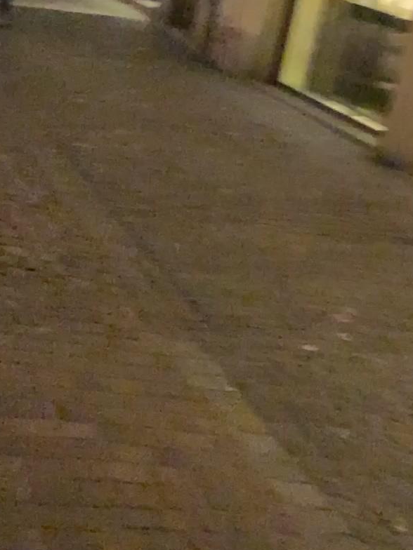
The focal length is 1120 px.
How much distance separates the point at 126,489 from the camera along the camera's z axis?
268 centimetres

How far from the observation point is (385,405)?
3624 mm

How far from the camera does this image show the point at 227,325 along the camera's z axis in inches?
159

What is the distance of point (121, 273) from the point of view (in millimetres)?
4336

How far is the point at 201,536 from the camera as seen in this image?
2.55 m

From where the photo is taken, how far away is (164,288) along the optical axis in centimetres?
429
